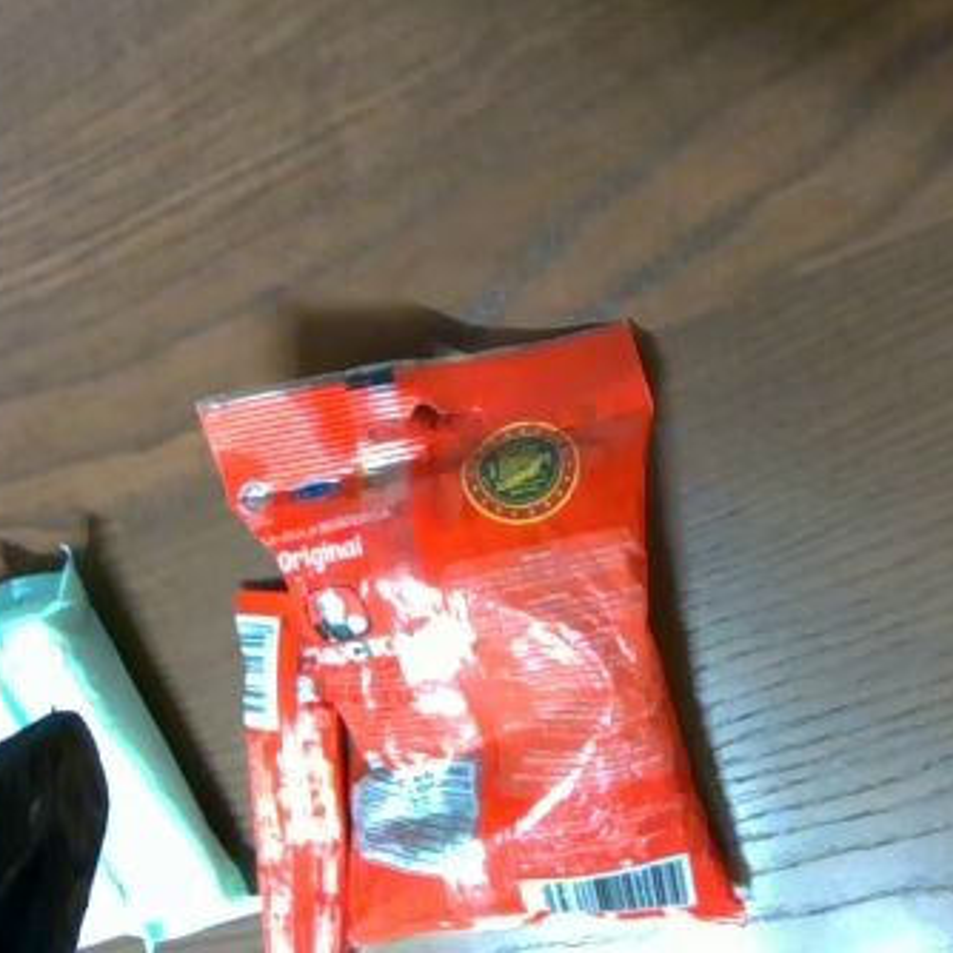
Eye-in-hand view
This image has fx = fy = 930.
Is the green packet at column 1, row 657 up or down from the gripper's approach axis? Down
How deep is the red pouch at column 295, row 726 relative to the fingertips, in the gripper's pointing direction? About 13.8 cm
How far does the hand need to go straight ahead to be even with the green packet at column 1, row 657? About 14.8 cm
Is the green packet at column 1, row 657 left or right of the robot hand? Left
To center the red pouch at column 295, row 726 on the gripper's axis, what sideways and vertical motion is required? Left by 7.3 cm, then down by 11.8 cm
